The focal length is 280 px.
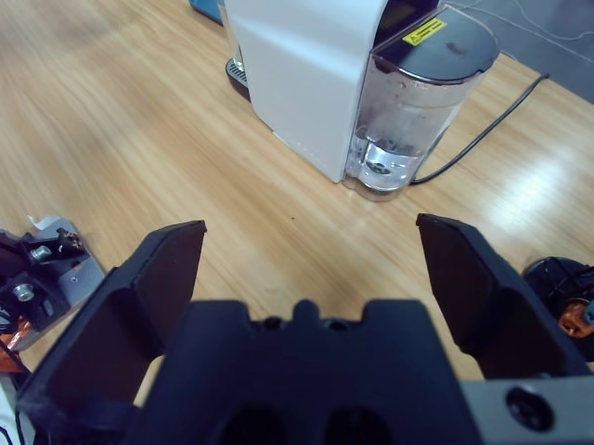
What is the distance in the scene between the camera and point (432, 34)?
21.4 cm

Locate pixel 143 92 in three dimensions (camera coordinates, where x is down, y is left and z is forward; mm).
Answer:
(-224, 251, 426)

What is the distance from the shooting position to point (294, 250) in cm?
31.5

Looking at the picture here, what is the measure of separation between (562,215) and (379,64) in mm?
318

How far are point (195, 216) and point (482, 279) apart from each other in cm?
31.6

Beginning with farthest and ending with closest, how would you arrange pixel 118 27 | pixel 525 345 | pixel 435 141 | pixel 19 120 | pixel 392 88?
pixel 118 27 > pixel 19 120 > pixel 435 141 > pixel 392 88 > pixel 525 345

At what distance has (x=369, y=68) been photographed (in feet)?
0.699

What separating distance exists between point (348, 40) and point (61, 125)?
1.414 feet

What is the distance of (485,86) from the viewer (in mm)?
440

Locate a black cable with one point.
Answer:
(487, 130)

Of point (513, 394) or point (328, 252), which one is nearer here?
point (513, 394)

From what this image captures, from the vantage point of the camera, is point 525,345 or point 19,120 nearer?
point 525,345

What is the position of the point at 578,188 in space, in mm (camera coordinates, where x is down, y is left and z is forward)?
(-63, -364, 357)

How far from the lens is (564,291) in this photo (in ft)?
0.933

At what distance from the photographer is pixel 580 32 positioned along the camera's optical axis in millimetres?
1845

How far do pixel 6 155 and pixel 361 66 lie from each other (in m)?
0.491

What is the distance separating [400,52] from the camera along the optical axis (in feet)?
0.667

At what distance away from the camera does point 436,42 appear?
21.0cm
